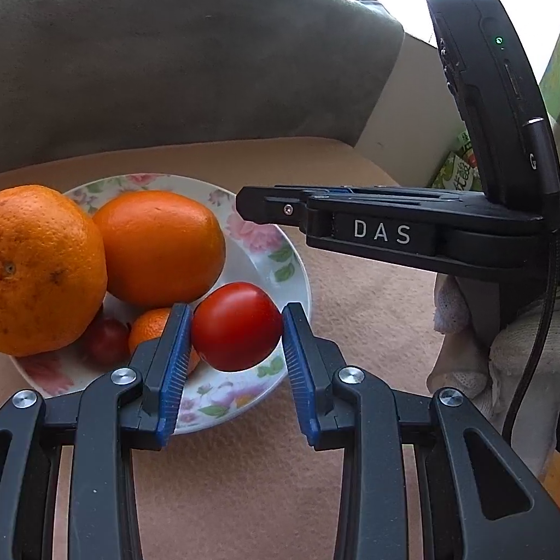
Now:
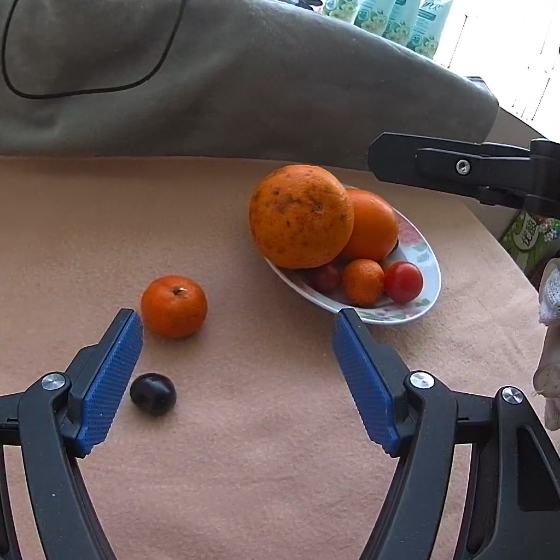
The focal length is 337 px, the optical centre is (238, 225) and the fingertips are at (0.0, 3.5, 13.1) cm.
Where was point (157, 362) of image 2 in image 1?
out of view
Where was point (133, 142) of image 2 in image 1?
out of view
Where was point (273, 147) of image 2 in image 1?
[72, 140]
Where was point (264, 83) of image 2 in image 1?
[24, 62]
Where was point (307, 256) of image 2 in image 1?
[23, 344]
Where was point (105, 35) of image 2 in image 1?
out of view
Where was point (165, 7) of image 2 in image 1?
out of view
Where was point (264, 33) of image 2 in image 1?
out of view
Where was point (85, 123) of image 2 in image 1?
out of view
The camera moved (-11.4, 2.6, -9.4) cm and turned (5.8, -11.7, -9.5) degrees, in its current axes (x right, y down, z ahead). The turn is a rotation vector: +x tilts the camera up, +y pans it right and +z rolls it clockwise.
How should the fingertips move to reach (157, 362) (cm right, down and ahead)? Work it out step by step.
Same point in image 1: out of view, so can't triangulate
Depth by eye ≈ 18.5 cm
Right of the camera ≈ -4.8 cm
Down from the camera ≈ 8.1 cm
Offset = (right, down, depth) − fingertips = (-4.8, 8.1, 18.5) − (0.0, 3.5, 13.1) = (-4.8, 4.6, 5.4) cm
Between the fingers? no
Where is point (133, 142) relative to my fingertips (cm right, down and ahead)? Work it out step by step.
Same point in image 1: out of view, so can't triangulate
Depth by eye ≈ 30.8 cm
Right of the camera ≈ -10.1 cm
Down from the camera ≈ -8.1 cm
Offset = (right, down, depth) − fingertips = (-10.1, -8.1, 30.8) − (0.0, 3.5, 13.1) = (-10.1, -11.6, 17.7) cm
Between the fingers? no
